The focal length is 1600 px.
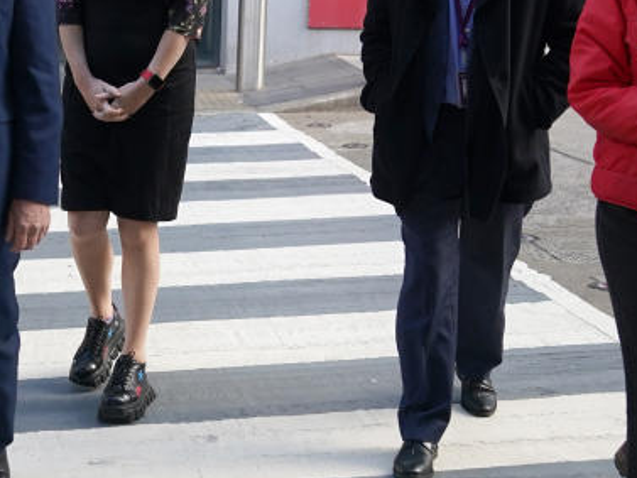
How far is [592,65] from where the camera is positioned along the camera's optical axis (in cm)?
422

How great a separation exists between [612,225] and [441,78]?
90cm

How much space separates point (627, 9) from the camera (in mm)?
4187

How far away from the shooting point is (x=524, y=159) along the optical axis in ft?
16.3

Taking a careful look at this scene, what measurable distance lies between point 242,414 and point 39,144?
1673 mm

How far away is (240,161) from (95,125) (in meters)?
5.01

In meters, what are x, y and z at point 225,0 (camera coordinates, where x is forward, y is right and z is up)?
(14.97, -0.87, 2.24)

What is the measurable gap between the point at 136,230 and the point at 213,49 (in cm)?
1005

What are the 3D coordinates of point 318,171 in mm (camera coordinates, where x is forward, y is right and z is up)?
(10173, -3, 429)

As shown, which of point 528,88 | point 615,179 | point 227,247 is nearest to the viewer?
point 615,179

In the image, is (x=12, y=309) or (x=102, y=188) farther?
(x=102, y=188)

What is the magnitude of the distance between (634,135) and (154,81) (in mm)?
1799

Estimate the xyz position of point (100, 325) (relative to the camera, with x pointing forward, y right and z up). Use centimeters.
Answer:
(585, -80, -32)

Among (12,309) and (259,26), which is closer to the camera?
(12,309)

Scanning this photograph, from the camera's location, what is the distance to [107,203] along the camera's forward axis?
550 centimetres

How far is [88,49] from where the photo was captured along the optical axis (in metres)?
5.37

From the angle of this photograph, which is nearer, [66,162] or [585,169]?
[66,162]

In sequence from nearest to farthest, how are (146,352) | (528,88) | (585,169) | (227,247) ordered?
(528,88), (146,352), (227,247), (585,169)

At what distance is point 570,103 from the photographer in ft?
14.8

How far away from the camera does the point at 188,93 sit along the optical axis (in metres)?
5.51

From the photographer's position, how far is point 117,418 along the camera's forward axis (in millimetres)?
5428

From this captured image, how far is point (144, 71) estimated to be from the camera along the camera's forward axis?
5312mm

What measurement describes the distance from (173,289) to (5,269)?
2911 mm
